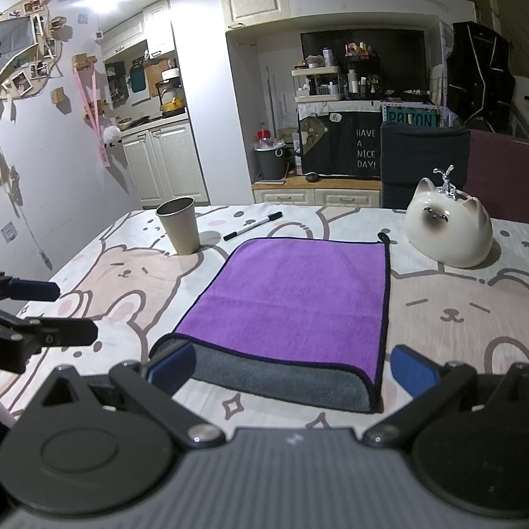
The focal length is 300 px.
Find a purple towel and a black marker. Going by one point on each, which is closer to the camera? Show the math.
Purple towel: pixel (288, 302), depth ≈ 45.5 cm
Black marker: pixel (276, 215), depth ≈ 68.8 cm
Comparison: 45.5 < 68.8
Answer: purple towel
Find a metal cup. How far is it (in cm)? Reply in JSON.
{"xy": [177, 215], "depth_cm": 54.5}
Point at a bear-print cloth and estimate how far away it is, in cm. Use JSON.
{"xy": [523, 305], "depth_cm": 37.8}
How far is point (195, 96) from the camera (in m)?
1.94
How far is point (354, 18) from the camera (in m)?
1.47
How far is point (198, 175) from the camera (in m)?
2.43
